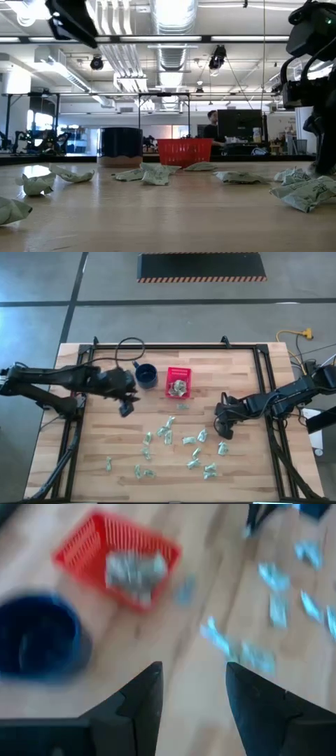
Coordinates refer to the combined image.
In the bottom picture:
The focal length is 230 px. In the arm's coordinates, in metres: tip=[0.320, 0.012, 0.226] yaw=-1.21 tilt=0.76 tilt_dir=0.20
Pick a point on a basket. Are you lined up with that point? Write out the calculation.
Basket: at (117, 556)
Going straight down, the gripper lands at: (158, 708)
Offset right in the image ~ -0.074 m
Offset up in the image ~ 0.215 m
Image right, in the arm's axes = (cos(yaw), sin(yaw)) = (cos(-1.21), sin(-1.21)) = (0.353, -0.936)
Image up, in the arm's axes = (-sin(yaw), cos(yaw)) = (0.936, 0.353)
Move = offset right * image right + offset up * image up = -0.074 * (0.353, -0.936) + 0.215 * (0.936, 0.353) = (0.175, 0.145) m
Goal = tip + move = (0.320, 0.012) + (0.175, 0.145) = (0.495, 0.157) m
Length of the move = sqrt(0.175**2 + 0.145**2) = 0.227 m
Lined up (within 0.02 m)? 0.227 >= 0.02, so no
